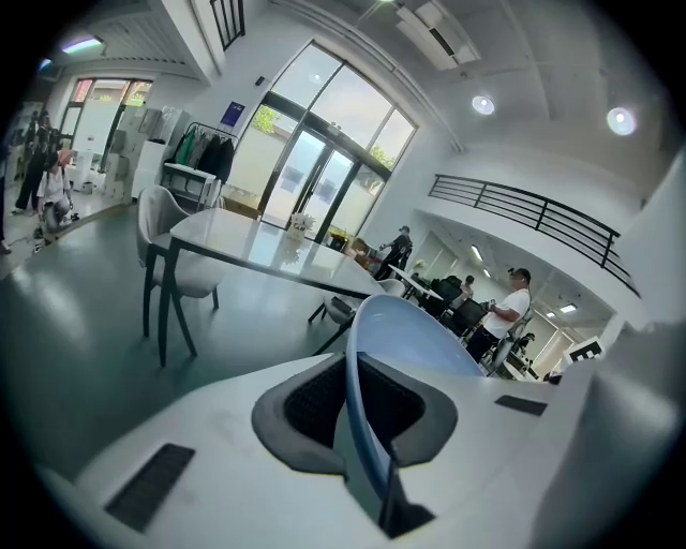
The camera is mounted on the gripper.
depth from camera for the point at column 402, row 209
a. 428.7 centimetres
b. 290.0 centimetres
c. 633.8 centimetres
a.
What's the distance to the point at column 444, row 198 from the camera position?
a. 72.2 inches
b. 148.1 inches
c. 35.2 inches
b.
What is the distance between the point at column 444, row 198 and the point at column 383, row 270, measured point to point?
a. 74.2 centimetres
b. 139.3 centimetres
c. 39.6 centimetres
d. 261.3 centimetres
d.
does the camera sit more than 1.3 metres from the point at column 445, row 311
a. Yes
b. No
a.
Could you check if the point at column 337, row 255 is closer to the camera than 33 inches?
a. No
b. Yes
a.
